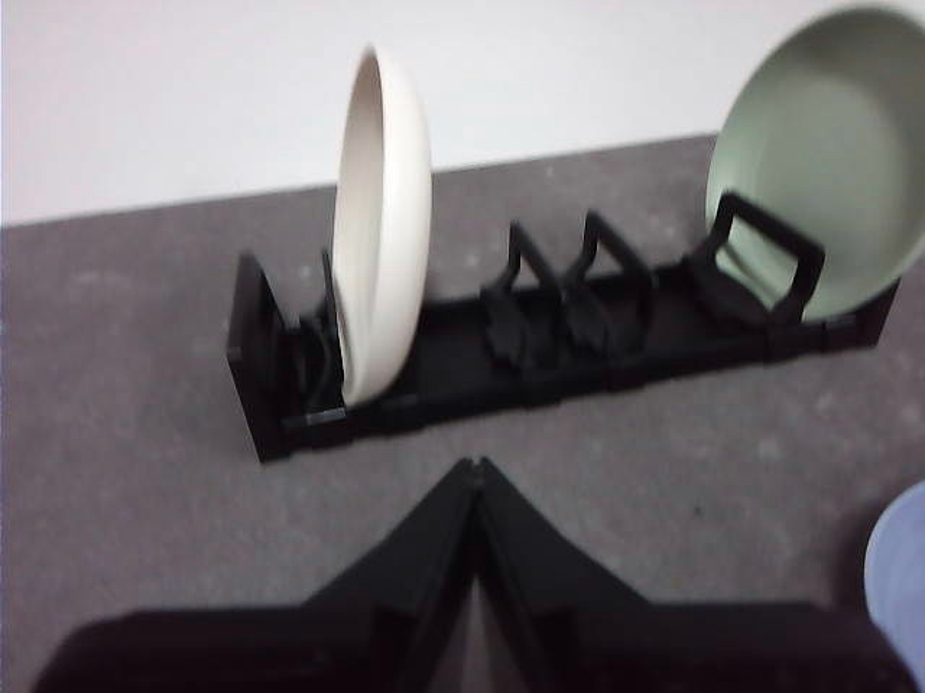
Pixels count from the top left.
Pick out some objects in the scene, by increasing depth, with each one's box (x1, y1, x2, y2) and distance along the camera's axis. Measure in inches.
- white plate: [332, 48, 431, 406], 10.8 in
- black dish rack: [227, 192, 899, 461], 17.0 in
- white plate: [707, 9, 925, 319], 17.1 in

